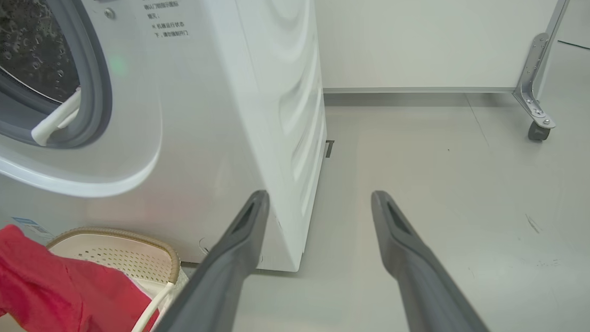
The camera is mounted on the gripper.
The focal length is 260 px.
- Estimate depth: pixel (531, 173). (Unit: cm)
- 62.0 cm.
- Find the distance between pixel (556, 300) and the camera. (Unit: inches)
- 15.4 in.
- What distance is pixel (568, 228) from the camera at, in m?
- 0.490 m.
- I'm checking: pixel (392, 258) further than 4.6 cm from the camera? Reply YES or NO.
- YES.
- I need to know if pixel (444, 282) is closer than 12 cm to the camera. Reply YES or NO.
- YES.
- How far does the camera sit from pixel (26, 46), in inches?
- 21.1 in.
